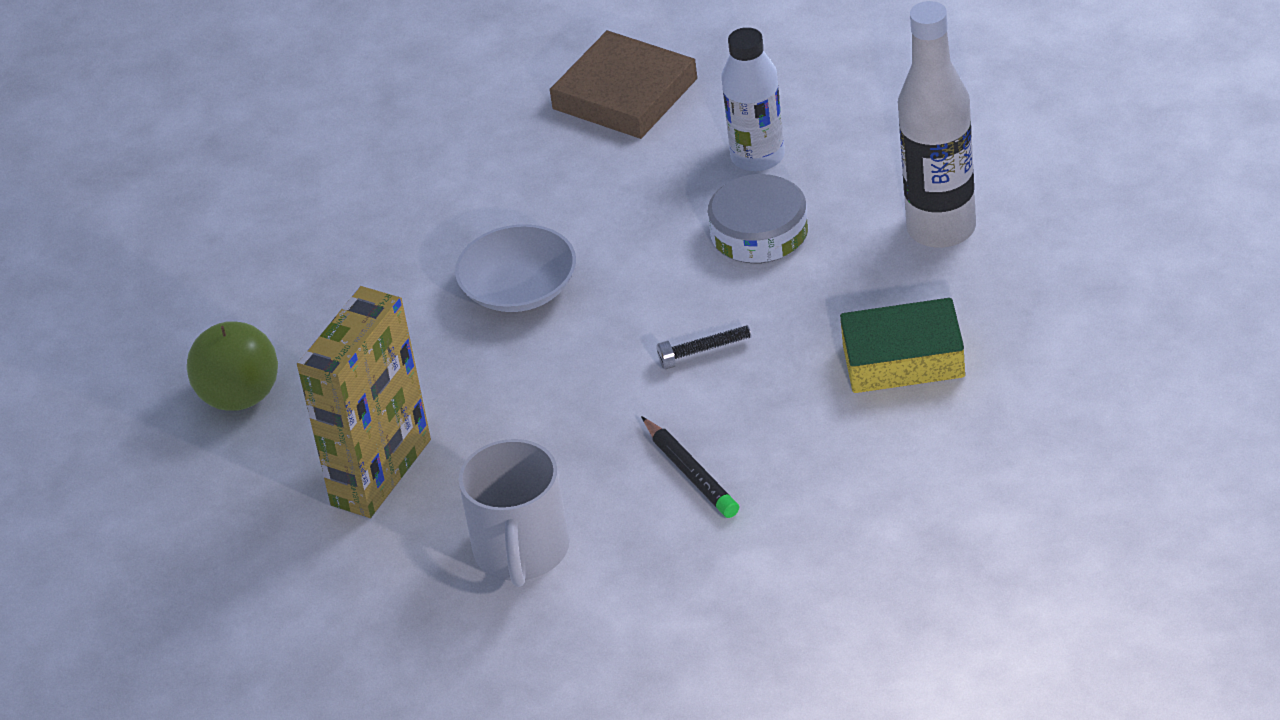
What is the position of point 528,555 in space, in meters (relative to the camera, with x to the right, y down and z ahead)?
(-0.087, 0.153, 2.724)

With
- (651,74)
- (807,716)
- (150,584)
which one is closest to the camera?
(807,716)

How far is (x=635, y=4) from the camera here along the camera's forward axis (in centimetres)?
326.3

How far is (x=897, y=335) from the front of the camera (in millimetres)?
2845

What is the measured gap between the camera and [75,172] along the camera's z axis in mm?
3170

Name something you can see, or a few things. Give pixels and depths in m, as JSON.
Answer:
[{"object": "bottle", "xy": [935, 137], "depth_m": 2.888}, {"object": "box", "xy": [364, 401], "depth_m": 2.747}]

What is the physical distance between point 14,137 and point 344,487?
24.53 inches

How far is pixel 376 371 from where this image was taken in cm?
275.2

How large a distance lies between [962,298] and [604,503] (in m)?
0.37

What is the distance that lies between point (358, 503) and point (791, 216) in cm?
46.0

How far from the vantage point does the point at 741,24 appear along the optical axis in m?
3.22

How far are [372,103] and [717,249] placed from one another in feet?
1.31

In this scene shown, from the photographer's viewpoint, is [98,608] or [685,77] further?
[685,77]

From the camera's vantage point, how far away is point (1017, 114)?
3089 mm

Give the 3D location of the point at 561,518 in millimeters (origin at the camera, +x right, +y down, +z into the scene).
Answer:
(-62, 125, 2733)

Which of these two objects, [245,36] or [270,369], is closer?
[270,369]

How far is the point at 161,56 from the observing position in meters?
3.28

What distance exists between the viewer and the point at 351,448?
2755mm
